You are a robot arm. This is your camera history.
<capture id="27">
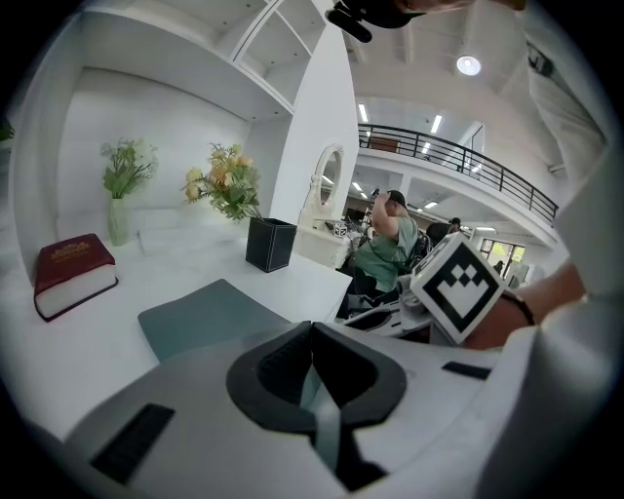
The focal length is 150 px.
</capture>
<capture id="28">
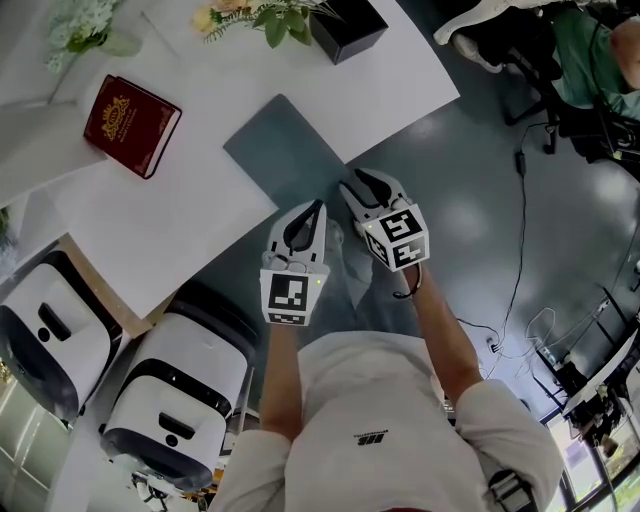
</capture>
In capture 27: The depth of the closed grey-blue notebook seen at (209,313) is 17 centimetres.
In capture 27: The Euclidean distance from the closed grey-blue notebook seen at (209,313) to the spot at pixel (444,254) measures 27 centimetres.
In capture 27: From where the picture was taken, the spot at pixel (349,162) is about 186 centimetres away.
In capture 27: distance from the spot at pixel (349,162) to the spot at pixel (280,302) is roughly 216 centimetres
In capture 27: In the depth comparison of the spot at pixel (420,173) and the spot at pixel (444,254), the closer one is the spot at pixel (444,254).
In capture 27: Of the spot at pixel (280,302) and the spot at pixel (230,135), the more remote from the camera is the spot at pixel (230,135).
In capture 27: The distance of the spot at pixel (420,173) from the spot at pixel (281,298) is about 459 centimetres.
